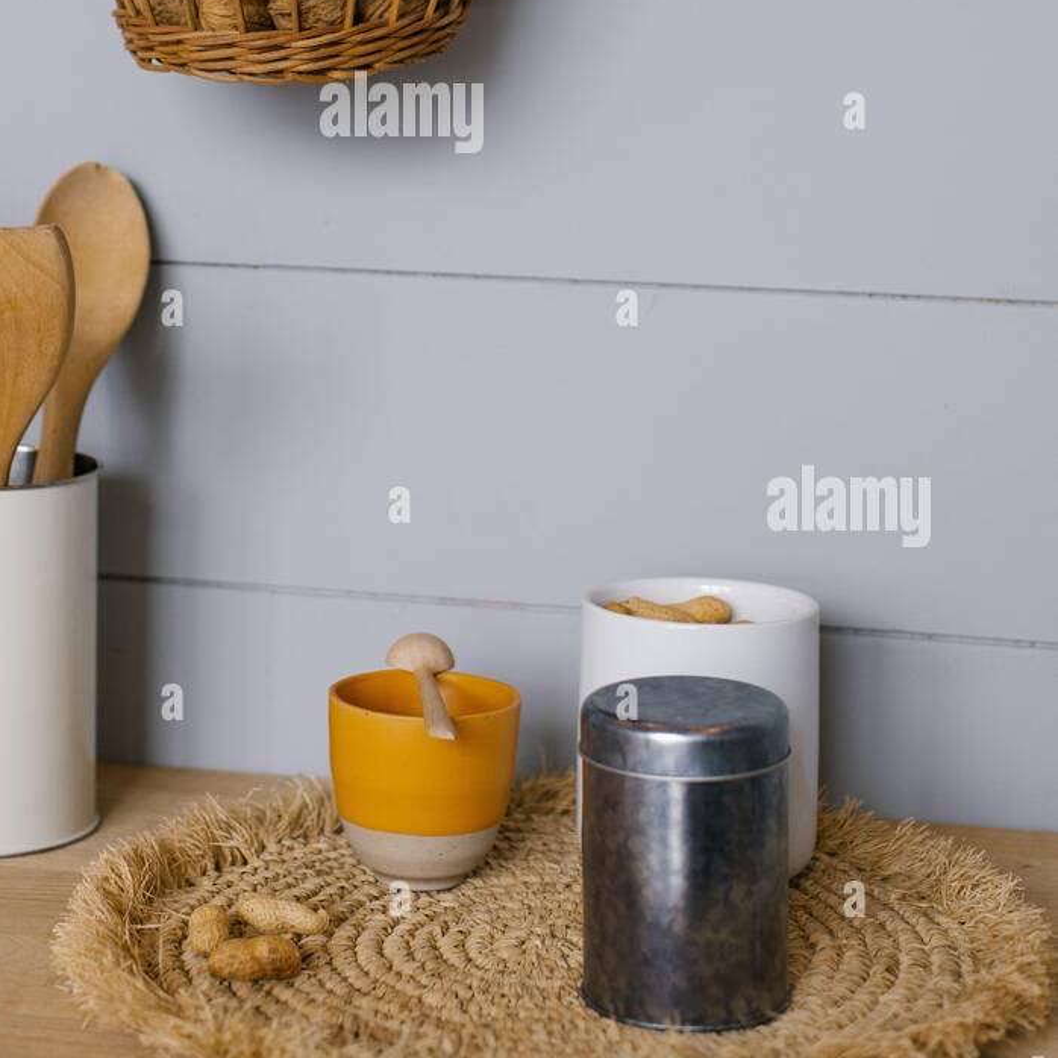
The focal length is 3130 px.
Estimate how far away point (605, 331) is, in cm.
141.9
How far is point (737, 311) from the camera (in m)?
1.407
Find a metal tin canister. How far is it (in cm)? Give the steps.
Position in the image: (685, 852)
Edges: (681, 675), (690, 1029)
Size in pixels = sqrt((690 - 681)^2 + (1029 - 675)^2) = 354 px
True size: about 13.2 cm
Distance = focal length * true size / size in pixels = 3130 * 13.2 / 354 = 116.7 cm
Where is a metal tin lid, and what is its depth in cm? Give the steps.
Position in the image: (684, 728)
Edges: (581, 725), (787, 729)
Size in pixels = sqrt((787 - 581)^2 + (729 - 725)^2) = 206 px
True size: about 7.7 cm
Distance = focal length * true size / size in pixels = 3130 * 7.7 / 206 = 117.0 cm
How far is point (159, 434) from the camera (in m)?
1.460
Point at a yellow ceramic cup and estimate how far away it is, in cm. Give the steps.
Position in the image: (420, 773)
Edges: (413, 675), (434, 890)
Size in pixels = sqrt((434 - 413)^2 + (890 - 675)^2) = 216 px
True size: about 8.8 cm
Distance = focal length * true size / size in pixels = 3130 * 8.8 / 216 = 127.5 cm
